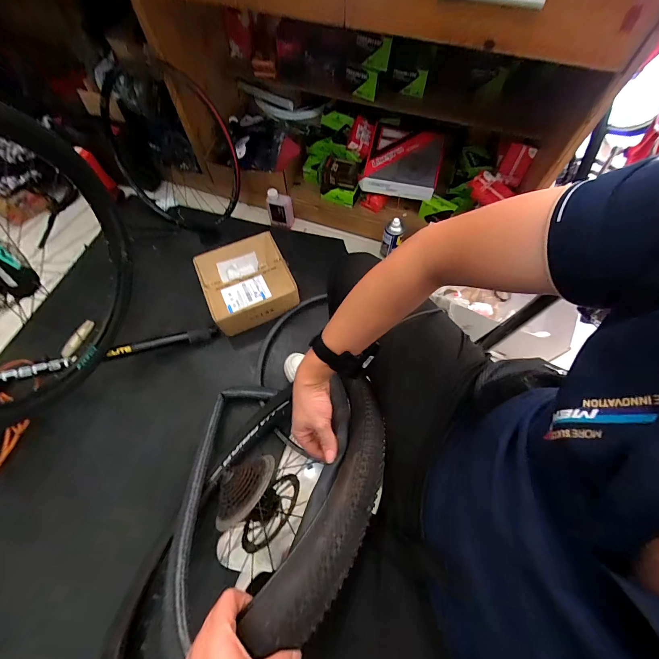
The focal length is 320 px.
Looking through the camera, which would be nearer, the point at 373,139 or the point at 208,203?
the point at 373,139

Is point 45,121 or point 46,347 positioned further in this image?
point 45,121

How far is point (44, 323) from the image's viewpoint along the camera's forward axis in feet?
3.339

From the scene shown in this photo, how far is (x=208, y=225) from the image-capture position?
4.349ft

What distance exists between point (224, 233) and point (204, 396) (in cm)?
68.9

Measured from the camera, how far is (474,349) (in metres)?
0.502

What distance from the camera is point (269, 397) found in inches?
37.48

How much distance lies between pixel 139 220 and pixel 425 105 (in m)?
1.136

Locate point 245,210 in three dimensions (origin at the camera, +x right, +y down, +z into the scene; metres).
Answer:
(-0.355, -0.505, 1.339)

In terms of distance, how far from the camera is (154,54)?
34.35 inches

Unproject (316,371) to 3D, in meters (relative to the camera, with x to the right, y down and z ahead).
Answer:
(-0.017, 0.058, 0.437)

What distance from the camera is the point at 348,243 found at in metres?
1.271

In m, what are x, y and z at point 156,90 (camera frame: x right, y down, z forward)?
(-0.589, -0.817, 1.081)

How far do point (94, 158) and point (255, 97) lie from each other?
68.1cm

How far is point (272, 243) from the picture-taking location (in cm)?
107.1

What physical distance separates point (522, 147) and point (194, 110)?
1.012 metres

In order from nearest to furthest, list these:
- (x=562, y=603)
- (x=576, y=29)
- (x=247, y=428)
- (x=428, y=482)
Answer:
1. (x=562, y=603)
2. (x=428, y=482)
3. (x=576, y=29)
4. (x=247, y=428)

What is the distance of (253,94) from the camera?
1.193m

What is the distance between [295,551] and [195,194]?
124.1 centimetres

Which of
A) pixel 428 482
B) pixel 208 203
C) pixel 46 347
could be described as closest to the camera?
pixel 428 482

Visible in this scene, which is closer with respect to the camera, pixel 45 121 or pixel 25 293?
pixel 25 293

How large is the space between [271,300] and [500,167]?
0.836m

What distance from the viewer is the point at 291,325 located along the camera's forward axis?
106.9 centimetres
